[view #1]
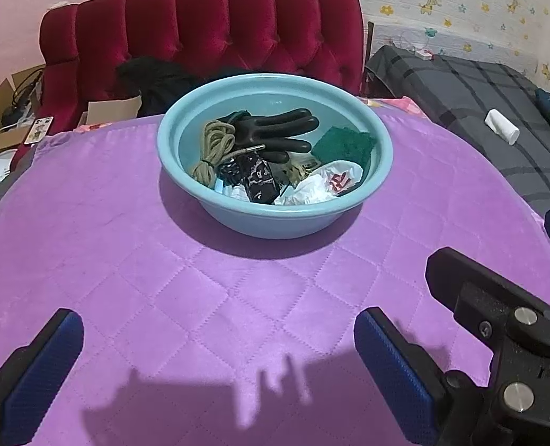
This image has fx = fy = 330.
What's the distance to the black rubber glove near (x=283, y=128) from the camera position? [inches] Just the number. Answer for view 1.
14.7
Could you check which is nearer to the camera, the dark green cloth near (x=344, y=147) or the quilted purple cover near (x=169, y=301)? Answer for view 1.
quilted purple cover
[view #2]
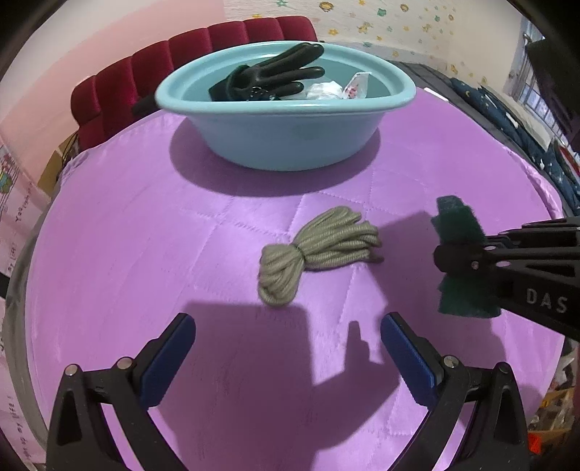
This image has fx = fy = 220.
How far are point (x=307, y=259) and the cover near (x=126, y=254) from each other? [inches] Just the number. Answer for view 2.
6.4
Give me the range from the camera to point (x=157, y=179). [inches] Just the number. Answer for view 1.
16.3
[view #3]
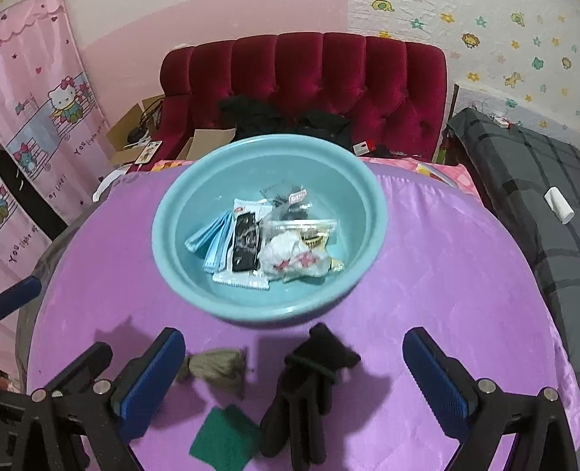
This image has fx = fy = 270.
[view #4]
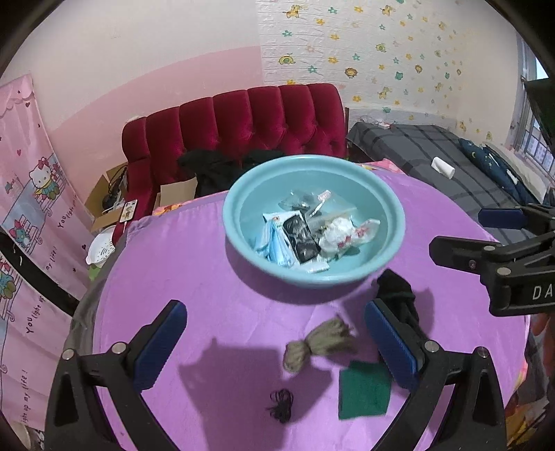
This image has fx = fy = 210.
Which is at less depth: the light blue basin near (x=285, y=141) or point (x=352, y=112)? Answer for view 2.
point (x=352, y=112)
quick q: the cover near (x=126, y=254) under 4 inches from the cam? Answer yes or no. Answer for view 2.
no
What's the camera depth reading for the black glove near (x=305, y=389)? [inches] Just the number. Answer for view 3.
8.5
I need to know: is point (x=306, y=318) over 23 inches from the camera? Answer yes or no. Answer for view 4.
no
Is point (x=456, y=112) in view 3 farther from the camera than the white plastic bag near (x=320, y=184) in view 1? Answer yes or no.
yes
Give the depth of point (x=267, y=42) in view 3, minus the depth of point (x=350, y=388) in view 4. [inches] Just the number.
26.3
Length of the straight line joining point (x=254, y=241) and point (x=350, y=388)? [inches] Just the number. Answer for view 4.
9.8
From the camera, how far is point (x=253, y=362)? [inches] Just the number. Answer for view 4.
9.5
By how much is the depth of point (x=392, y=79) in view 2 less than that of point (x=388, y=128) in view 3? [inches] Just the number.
33.0
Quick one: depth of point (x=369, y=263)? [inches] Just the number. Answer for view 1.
14.1
